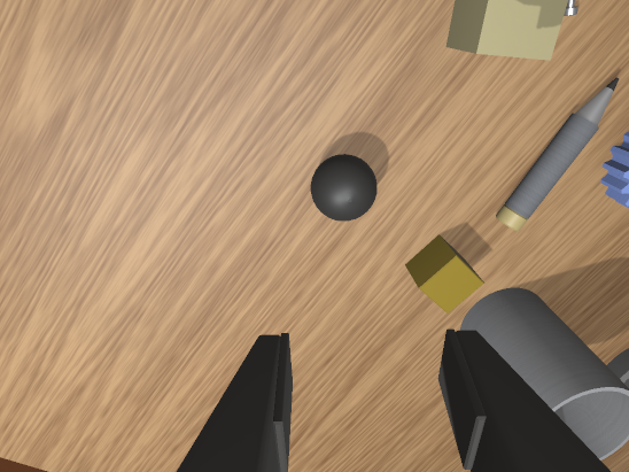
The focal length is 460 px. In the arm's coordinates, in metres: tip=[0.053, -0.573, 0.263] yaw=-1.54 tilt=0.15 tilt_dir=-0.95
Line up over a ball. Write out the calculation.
Ball: at (343, 187)
Spot straight below the gripper: (297, 144)
Offset right in the picture: about 0.022 m
Offset up in the picture: about -0.016 m
Picture right, in the arm's axes = (cos(yaw), sin(yaw)) = (cos(-1.54), sin(-1.54)) = (0.031, -1.000)
Picture up, in the arm's axes = (-sin(yaw), cos(yaw)) = (1.000, 0.031)
Move = offset right * picture right + offset up * picture up = 0.022 * (0.031, -1.000) + (-0.016) * (1.000, 0.031) = (-0.015, -0.022) m
New position = tip + move = (0.053, -0.573) + (-0.015, -0.022) = (0.038, -0.595) m
Distance to move = sqrt((-0.015)^2 + (-0.022)^2) = 0.027 m
Lined up already (within 0.02 m)? 0.027 >= 0.02, so no
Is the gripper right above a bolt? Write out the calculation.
Bolt: at (572, 2)
Spot straight below the gripper: (297, 144)
Offset right in the picture: about 0.157 m
Offset up in the picture: about 0.073 m
Picture right, in the arm's axes = (cos(yaw), sin(yaw)) = (cos(-1.54), sin(-1.54)) = (0.031, -1.000)
Picture up, in the arm's axes = (-sin(yaw), cos(yaw)) = (1.000, 0.031)
Move = offset right * picture right + offset up * picture up = 0.157 * (0.031, -1.000) + 0.073 * (1.000, 0.031) = (0.078, -0.155) m
New position = tip + move = (0.053, -0.573) + (0.078, -0.155) = (0.131, -0.728) m
Distance to move = sqrt(0.078^2 + (-0.155)^2) = 0.174 m
Lined up (within 0.02 m)? 0.174 >= 0.02, so no
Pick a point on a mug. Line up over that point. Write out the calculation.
Mug: at (558, 368)
Spot straight below the gripper: (297, 144)
Offset right in the picture: about 0.147 m
Offset up in the picture: about -0.123 m
Picture right, in the arm's axes = (cos(yaw), sin(yaw)) = (cos(-1.54), sin(-1.54)) = (0.031, -1.000)
Picture up, in the arm's axes = (-sin(yaw), cos(yaw)) = (1.000, 0.031)
Move = offset right * picture right + offset up * picture up = 0.147 * (0.031, -1.000) + (-0.123) * (1.000, 0.031) = (-0.118, -0.151) m
New position = tip + move = (0.053, -0.573) + (-0.118, -0.151) = (-0.065, -0.724) m
Distance to move = sqrt((-0.118)^2 + (-0.151)^2) = 0.192 m
Lined up already (within 0.02 m)? 0.192 >= 0.02, so no
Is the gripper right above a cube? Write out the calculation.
Cube: at (509, 14)
Spot straight below the gripper: (297, 144)
Offset right in the picture: about 0.102 m
Offset up in the picture: about 0.069 m
Picture right, in the arm's axes = (cos(yaw), sin(yaw)) = (cos(-1.54), sin(-1.54)) = (0.031, -1.000)
Picture up, in the arm's axes = (-sin(yaw), cos(yaw)) = (1.000, 0.031)
Move = offset right * picture right + offset up * picture up = 0.102 * (0.031, -1.000) + 0.069 * (1.000, 0.031) = (0.072, -0.100) m
New position = tip + move = (0.053, -0.573) + (0.072, -0.100) = (0.125, -0.673) m
Distance to move = sqrt(0.072^2 + (-0.100)^2) = 0.123 m
Lined up (within 0.02 m)? 0.123 >= 0.02, so no
